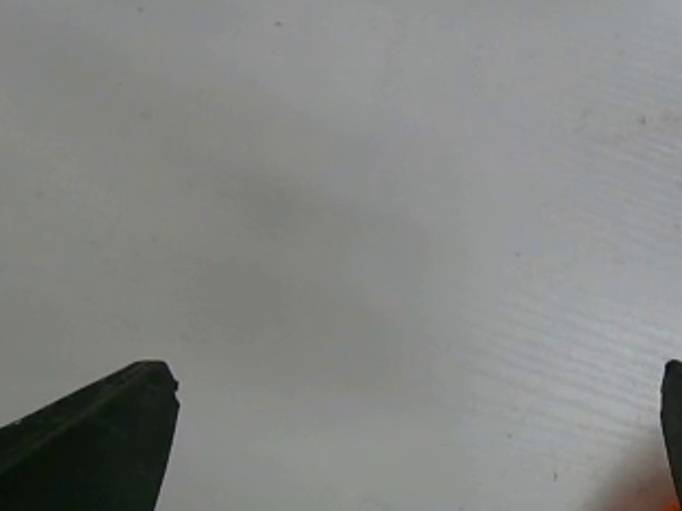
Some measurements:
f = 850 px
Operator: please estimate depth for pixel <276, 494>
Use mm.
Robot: 304
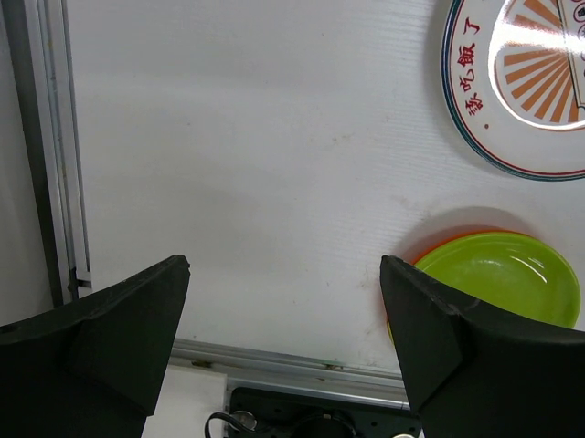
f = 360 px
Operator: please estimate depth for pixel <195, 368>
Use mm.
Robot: 355
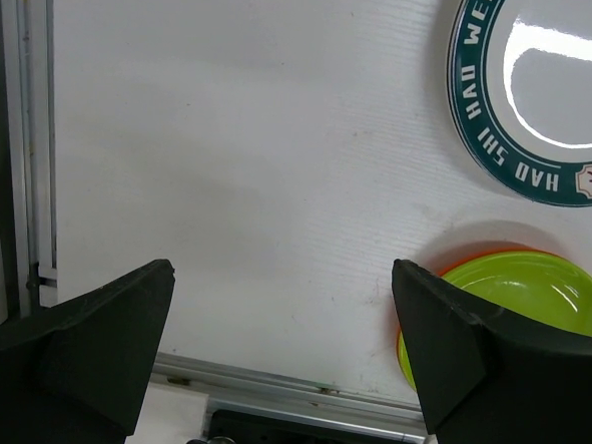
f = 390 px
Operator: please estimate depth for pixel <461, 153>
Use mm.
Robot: 259
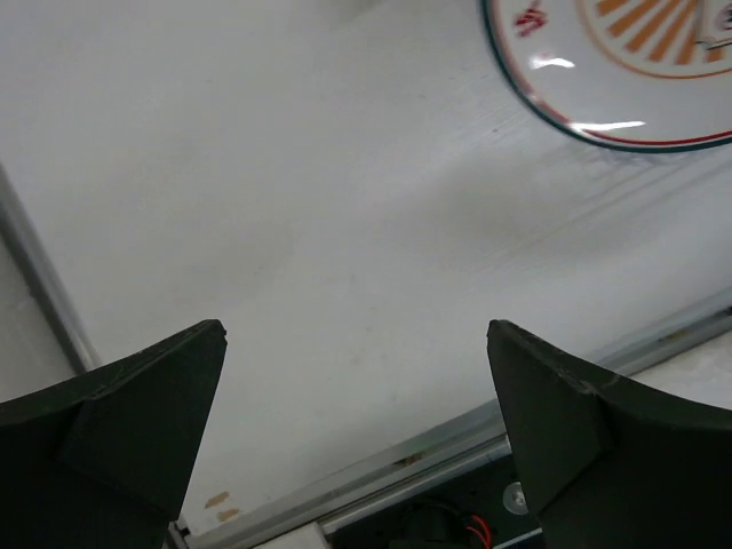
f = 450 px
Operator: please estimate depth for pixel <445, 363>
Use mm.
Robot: 412
